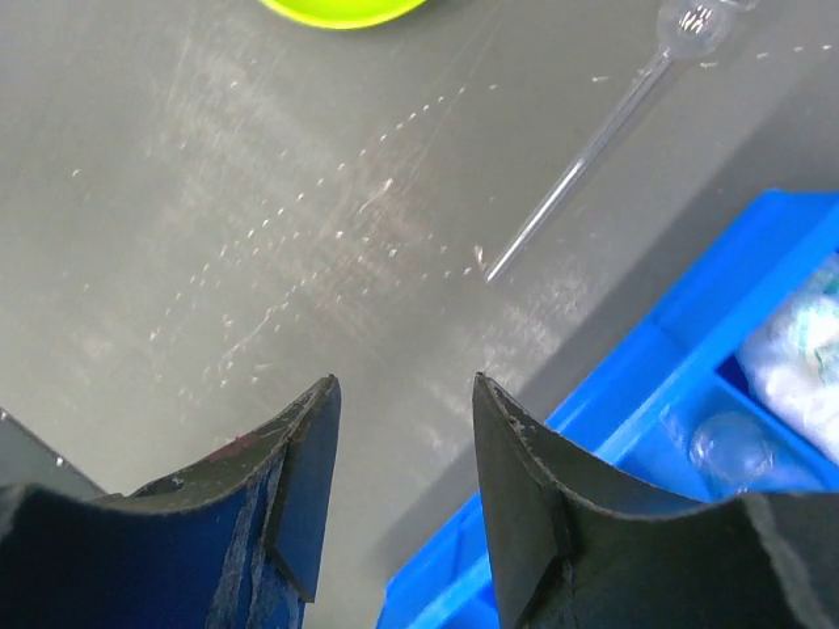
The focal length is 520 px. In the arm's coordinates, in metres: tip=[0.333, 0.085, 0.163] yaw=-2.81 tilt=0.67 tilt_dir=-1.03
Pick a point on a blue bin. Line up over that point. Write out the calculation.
Blue bin: pixel (671, 376)
Going straight down, the gripper lands at: (452, 298)
Error right in the picture ~ 0.094 m
Error up in the picture ~ -0.012 m
Picture right, in the arm's axes = (cos(yaw), sin(yaw)) = (cos(-2.81), sin(-2.81)) = (-0.946, -0.326)
Picture up, in the arm's axes = (-sin(yaw), cos(yaw)) = (0.326, -0.946)
Move = error right * picture right + error up * picture up = 0.094 * (-0.946, -0.326) + (-0.012) * (0.326, -0.946) = (-0.093, -0.019) m
New position = tip + move = (0.333, 0.085) + (-0.093, -0.019) = (0.240, 0.066) m
Distance to move = sqrt((-0.093)**2 + (-0.019)**2) = 0.095 m
Lined up before the move (within 0.02 m)? 0.095 >= 0.02, so no
